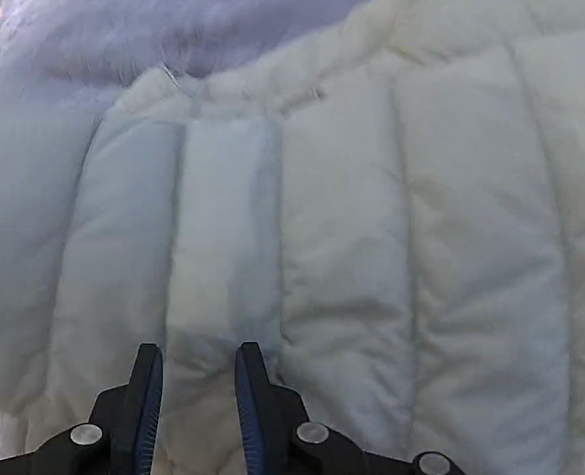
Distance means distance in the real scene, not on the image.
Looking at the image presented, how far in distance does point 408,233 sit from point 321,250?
28 mm

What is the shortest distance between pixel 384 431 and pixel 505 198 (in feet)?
0.258

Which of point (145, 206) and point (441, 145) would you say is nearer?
point (441, 145)

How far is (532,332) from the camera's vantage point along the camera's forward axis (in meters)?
0.099

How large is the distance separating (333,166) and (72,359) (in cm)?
15.2

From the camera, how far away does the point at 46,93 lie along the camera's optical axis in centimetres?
40.1

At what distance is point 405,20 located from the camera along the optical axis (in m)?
0.146

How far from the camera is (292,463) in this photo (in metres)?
0.079

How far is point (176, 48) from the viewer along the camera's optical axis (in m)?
0.276

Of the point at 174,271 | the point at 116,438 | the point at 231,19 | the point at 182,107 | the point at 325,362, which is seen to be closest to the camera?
the point at 116,438

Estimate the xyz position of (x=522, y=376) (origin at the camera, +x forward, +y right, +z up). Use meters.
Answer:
(0.097, 0.066, -0.036)

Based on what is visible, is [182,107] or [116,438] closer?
[116,438]

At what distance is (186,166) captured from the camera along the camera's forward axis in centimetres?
17.9

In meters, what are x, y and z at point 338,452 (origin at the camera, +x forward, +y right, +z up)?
(0.079, 0.012, -0.045)

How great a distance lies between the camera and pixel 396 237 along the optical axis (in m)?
0.122

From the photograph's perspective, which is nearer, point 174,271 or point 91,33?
point 174,271

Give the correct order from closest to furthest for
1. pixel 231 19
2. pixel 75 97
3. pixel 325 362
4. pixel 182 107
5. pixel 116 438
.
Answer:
pixel 116 438, pixel 325 362, pixel 182 107, pixel 231 19, pixel 75 97

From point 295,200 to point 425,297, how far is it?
5.6 cm

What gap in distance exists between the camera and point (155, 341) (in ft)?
0.493

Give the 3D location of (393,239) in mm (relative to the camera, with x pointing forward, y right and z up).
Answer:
(122, 31, 0)

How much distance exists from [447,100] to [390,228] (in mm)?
51

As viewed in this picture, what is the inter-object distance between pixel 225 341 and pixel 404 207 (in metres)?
0.073

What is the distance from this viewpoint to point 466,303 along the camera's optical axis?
110 mm
